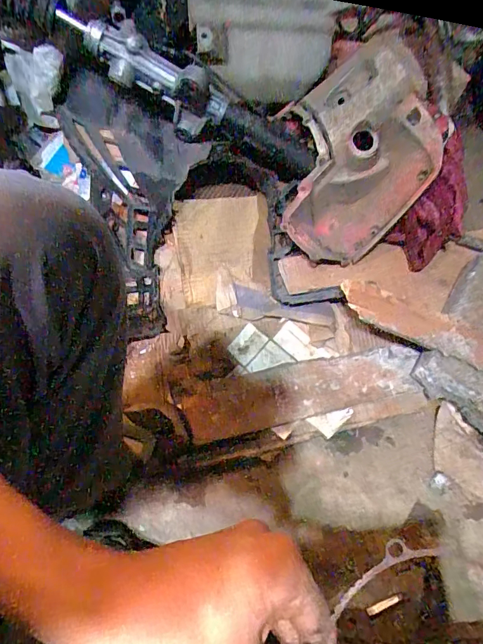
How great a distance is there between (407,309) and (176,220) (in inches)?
16.03

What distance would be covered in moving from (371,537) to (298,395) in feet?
0.771

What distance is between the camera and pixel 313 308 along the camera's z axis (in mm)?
698

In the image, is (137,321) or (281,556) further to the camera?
(137,321)

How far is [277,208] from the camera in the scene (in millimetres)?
742

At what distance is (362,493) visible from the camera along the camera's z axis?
2.058 feet

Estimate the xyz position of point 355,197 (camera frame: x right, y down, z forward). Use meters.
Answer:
(0.198, -0.216, 0.700)

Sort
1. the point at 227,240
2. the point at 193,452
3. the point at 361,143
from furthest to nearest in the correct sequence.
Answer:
the point at 227,240
the point at 361,143
the point at 193,452

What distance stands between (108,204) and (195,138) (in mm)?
207

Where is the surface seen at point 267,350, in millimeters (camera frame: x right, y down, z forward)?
(43, 48, 680)

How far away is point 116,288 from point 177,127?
0.299 m

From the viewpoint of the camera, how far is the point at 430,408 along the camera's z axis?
661 millimetres

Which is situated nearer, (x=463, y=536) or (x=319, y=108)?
(x=463, y=536)

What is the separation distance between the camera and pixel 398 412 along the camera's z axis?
2.157 feet

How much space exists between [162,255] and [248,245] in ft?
0.511

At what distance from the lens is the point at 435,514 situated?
2.009 feet

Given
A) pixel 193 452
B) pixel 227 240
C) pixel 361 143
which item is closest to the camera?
pixel 193 452

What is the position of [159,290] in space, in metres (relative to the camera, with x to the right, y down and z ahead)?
(-0.147, -0.056, 0.724)

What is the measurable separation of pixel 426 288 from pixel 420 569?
1.473 feet

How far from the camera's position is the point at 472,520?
609 mm

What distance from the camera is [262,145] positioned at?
79.4cm

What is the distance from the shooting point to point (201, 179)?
770 mm

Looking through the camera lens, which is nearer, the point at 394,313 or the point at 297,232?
the point at 394,313
